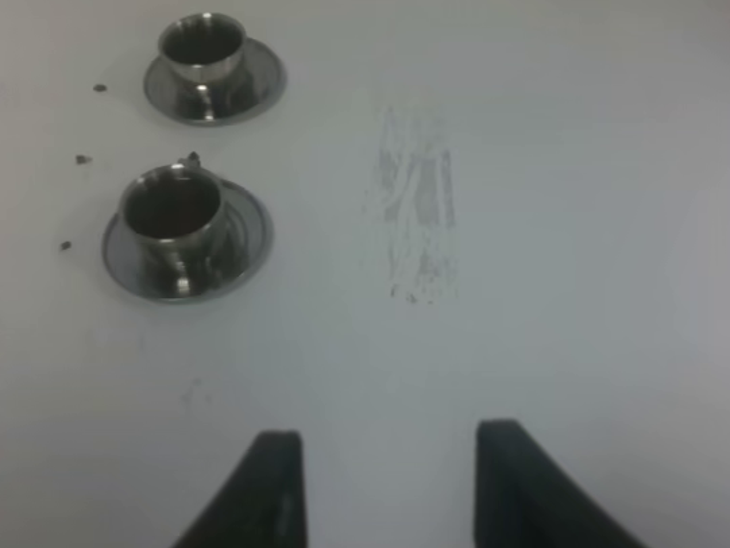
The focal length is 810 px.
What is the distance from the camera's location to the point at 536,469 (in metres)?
0.100

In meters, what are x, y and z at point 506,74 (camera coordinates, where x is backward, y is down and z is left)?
(-0.566, -0.138, -0.098)

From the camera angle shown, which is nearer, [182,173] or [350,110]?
[182,173]

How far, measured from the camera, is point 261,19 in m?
0.614

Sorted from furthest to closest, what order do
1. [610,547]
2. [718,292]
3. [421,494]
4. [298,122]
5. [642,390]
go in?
[298,122] > [718,292] > [642,390] > [421,494] > [610,547]

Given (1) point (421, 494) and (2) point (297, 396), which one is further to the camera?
(2) point (297, 396)

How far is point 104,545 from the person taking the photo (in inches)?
14.29

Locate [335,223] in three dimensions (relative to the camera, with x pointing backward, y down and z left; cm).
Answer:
(-48.2, -3.0, 1.8)

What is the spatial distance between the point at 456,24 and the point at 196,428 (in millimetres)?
364

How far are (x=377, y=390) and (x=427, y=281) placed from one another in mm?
75

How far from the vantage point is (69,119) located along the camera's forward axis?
54.5 centimetres

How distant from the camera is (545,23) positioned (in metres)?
0.603

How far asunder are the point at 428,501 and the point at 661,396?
12.9 cm

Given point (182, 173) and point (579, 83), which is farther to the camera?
point (579, 83)

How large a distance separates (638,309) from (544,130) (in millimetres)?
147

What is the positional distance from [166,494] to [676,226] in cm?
31.7

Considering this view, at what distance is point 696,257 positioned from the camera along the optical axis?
0.462 m

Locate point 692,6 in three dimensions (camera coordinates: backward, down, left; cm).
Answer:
(-61.2, -19.9, -24.4)

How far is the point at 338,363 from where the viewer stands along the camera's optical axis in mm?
420

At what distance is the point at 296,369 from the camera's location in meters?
0.419

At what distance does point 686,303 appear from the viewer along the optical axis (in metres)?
0.442

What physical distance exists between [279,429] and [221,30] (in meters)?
0.286

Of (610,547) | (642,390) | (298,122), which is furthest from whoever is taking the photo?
(298,122)
